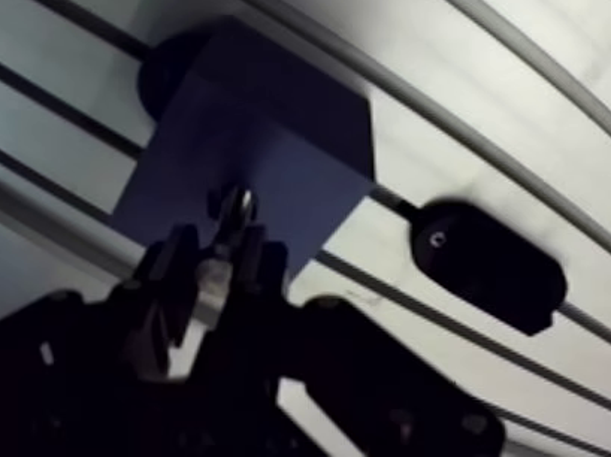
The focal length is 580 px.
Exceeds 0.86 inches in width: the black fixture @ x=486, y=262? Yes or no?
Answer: Yes
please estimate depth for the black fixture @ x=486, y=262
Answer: 28.6 centimetres
